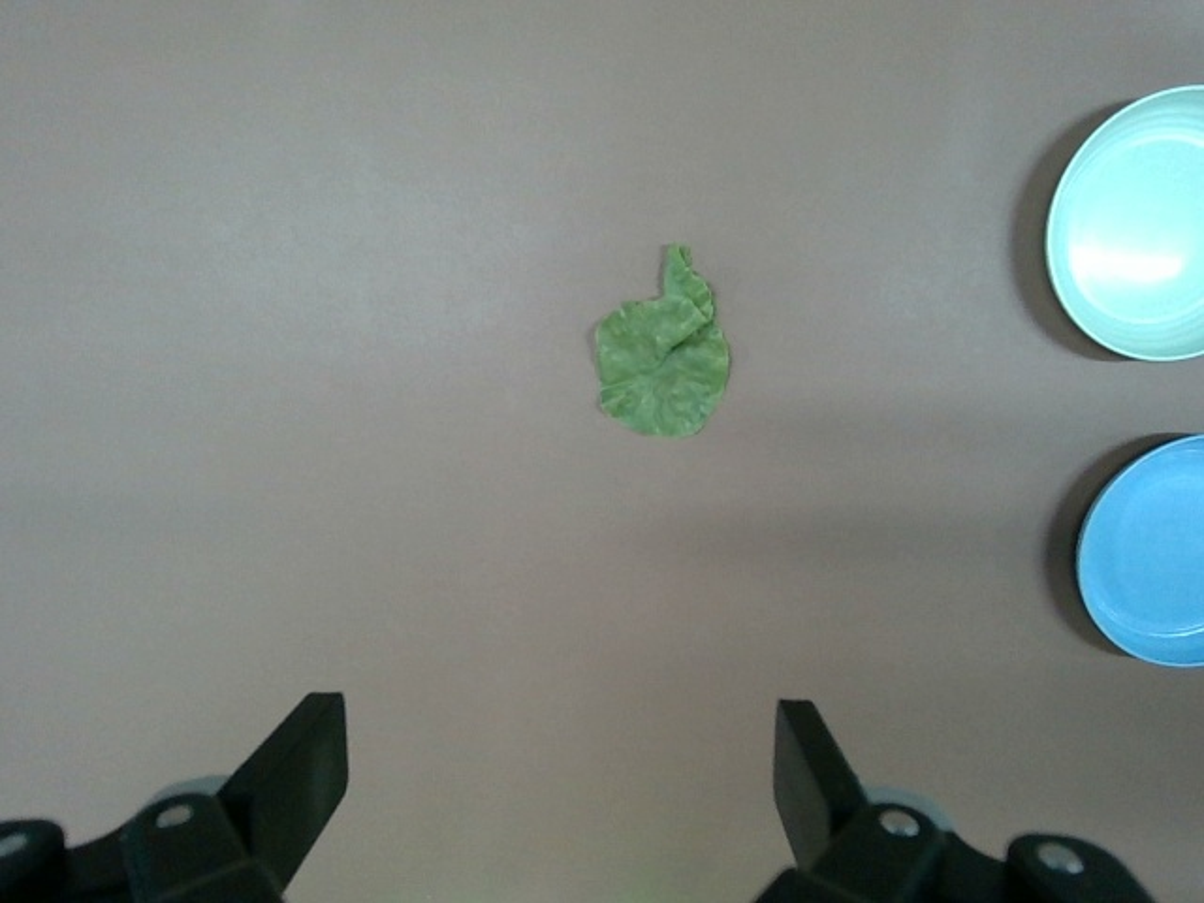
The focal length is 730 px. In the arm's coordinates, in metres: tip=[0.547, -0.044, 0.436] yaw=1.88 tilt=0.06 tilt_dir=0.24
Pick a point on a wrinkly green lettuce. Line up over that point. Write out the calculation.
Wrinkly green lettuce: at (663, 347)
Going straight down, the gripper lands at: (597, 459)
Gap right in the image ≈ 0.053 m
Gap up in the image ≈ 0.090 m
Image right, in the arm's axes = (cos(yaw), sin(yaw)) = (cos(1.88), sin(1.88)) = (-0.304, 0.953)
Image up, in the arm's axes = (-sin(yaw), cos(yaw)) = (-0.953, -0.304)
Move = gap right · image right + gap up · image up = 0.053 · (-0.304, 0.953) + 0.090 · (-0.953, -0.304) = (-0.102, 0.023) m
New position = tip + move = (0.547, -0.044) + (-0.102, 0.023) = (0.445, -0.021) m
Length of the move = √((-0.102)² + 0.023²) = 0.105 m
Lined up before moving (within 0.02 m)? 0.105 ≥ 0.02, so no
